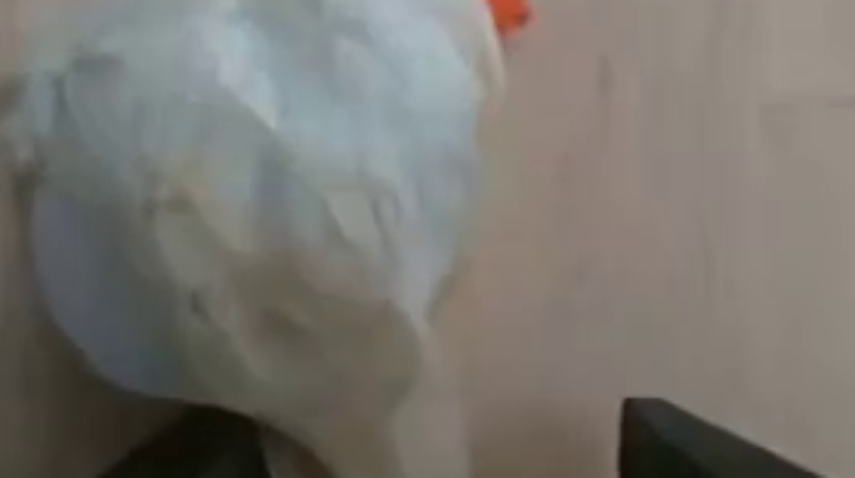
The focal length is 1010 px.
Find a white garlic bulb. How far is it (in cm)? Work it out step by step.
Location: (254, 217)
Edge pixels: (28, 220), (460, 246)
Size in the image = sqrt((460 - 28)^2 + (246 - 220)^2) = 433 px
True size: about 3.2 cm
Distance from the camera = focal length * true size / size in the image = 1010 * 3.2 / 433 = 7.5 cm
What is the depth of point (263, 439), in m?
0.102
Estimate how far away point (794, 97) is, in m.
0.121
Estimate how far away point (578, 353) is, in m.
0.111
